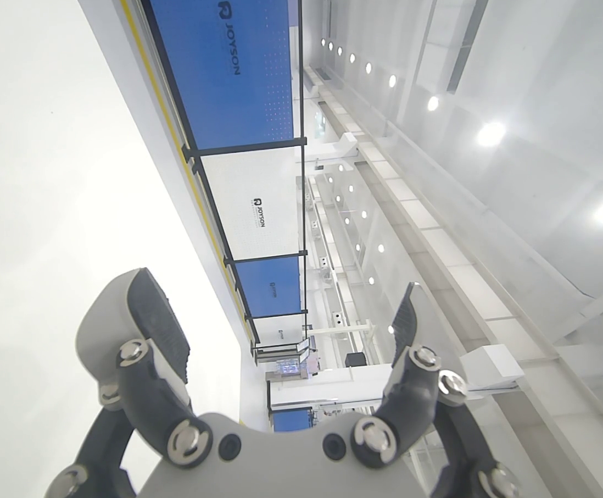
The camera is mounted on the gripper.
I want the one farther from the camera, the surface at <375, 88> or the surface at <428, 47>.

the surface at <375, 88>

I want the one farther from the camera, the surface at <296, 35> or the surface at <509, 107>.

the surface at <509, 107>

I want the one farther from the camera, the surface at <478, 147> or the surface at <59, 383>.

the surface at <478, 147>

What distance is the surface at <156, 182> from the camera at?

0.44 m

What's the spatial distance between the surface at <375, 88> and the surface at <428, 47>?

1.61 m

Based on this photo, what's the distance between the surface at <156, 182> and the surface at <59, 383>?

0.34 m

